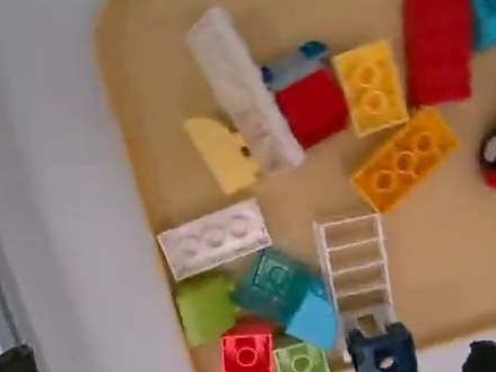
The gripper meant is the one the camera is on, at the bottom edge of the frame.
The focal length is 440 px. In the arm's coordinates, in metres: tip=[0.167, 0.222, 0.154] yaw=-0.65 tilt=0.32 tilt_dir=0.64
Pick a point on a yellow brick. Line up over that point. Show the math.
Yellow brick: at (370, 88)
Spot straight below the gripper: (227, 219)
Gap right in the image ≈ 0.083 m
Gap up in the image ≈ 0.077 m
Image right, in the arm's axes = (cos(yaw), sin(yaw)) = (cos(-0.65), sin(-0.65)) = (0.796, -0.605)
Image up, in the arm's axes = (-sin(yaw), cos(yaw)) = (0.605, 0.796)
Move = gap right × image right + gap up × image up = 0.083 × (0.796, -0.605) + 0.077 × (0.605, 0.796) = (0.113, 0.011) m
Goal = tip + move = (0.167, 0.222) + (0.113, 0.011) = (0.280, 0.233) m
Length of the move = √(0.113² + 0.011²) = 0.114 m
Lined up before the move (within 0.02 m)? 0.114 ≥ 0.02, so no
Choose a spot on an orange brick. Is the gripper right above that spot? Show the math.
Orange brick: at (407, 158)
Spot straight below the gripper: (227, 219)
Gap right in the image ≈ 0.109 m
Gap up in the image ≈ 0.037 m
Image right, in the arm's axes = (cos(yaw), sin(yaw)) = (cos(-0.65), sin(-0.65)) = (0.796, -0.605)
Image up, in the arm's axes = (-sin(yaw), cos(yaw)) = (0.605, 0.796)
Move = gap right × image right + gap up × image up = 0.109 × (0.796, -0.605) + 0.037 × (0.605, 0.796) = (0.109, -0.036) m
Goal = tip + move = (0.167, 0.222) + (0.109, -0.036) = (0.276, 0.186) m
Length of the move = √(0.109² + (-0.036)²) = 0.115 m
Lined up (within 0.02 m)? 0.115 ≥ 0.02, so no
